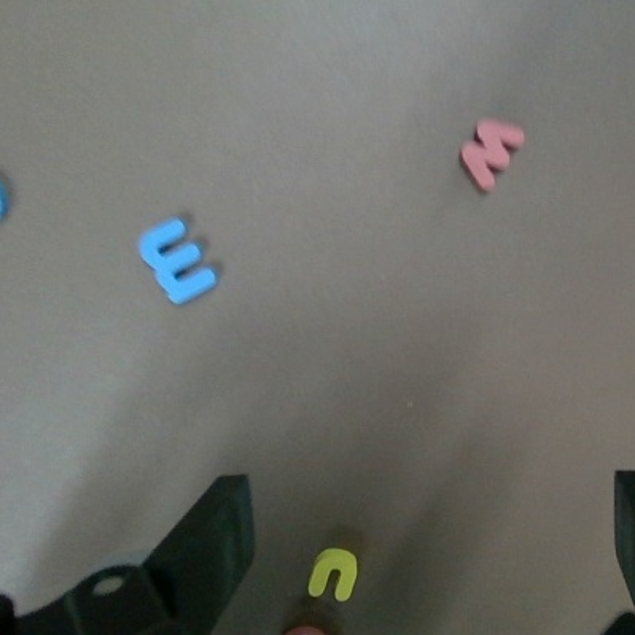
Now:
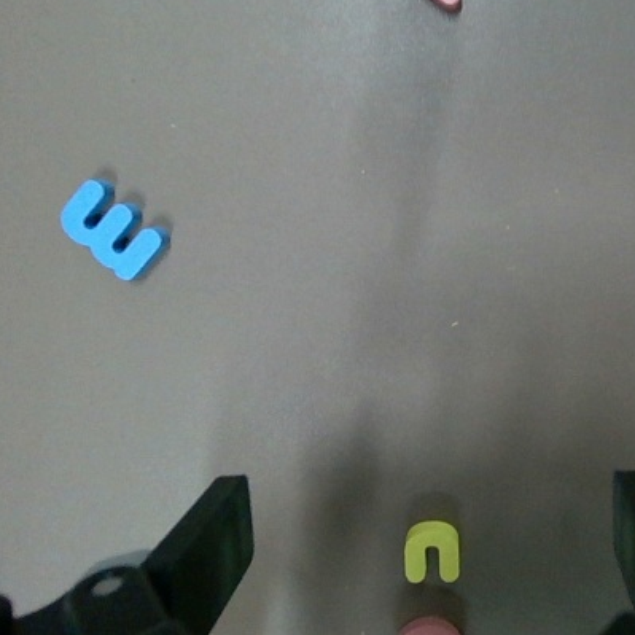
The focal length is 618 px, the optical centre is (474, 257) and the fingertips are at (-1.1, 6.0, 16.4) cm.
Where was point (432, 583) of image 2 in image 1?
[324, 600]
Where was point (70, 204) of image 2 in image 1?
[152, 232]
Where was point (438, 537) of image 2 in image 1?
[343, 562]
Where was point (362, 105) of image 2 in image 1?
[400, 231]
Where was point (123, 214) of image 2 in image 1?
[190, 251]
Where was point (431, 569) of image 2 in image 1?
[329, 588]
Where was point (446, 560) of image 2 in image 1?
[343, 583]
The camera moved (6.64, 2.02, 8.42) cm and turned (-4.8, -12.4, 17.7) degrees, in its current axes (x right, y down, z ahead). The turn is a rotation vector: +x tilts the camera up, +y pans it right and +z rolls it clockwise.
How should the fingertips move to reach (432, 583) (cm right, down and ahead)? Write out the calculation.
In image 1: (324, 600)
Lens distortion: small
Corrected for the turn = (324, 600) rotated by (4.8, 12.4, -17.7) degrees = (559, 540)
Shift in x = 559 - 432 = 127 px
Pixels from centre = 559 - 474 = 85 px
Depth = (focal length × move right - pixels from centre × move ahead) / shift = (618 × 6.64 - 85 × 8.42) / 127 = (4103.52 - 715.7) / 127 = 3387.82 / 127 = 26.7 cm
Right of the camera ≈ -1.9 cm
Down from the camera ≈ 14.3 cm
Offset = (right, down, depth) - fingertips = (-1.9, 14.3, 26.7) - (-1.1, 6.0, 16.4) = (-0.8, 8.3, 10.3) cm
Is that point where the fingertips would close? no
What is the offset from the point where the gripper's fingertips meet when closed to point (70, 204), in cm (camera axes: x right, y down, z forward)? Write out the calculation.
In image 1: (152, 232)
Lens distortion: small
Corrected for the turn = (152, 232) rotated by (4.8, 12.4, -17.7) degrees = (304, 257)
Shift in x = 304 - 70 = 234 px
Pixels from centre = 304 - 474 = -170 px
Depth = (focal length × move right - pixels from centre × move ahead) / shift = (618 × 6.64 - (-170) × 8.42) / 234 = (4103.52 - (-1431.4)) / 234 = 5534.92 / 234 = 23.7 cm
Right of the camera ≈ -15.7 cm
Down from the camera ≈ -2.0 cm
Offset = (right, down, depth) - fingertips = (-15.7, -2.0, 23.7) - (-1.1, 6.0, 16.4) = (-14.6, -8.0, 7.3) cm
Is that point where the fingertips would close? no
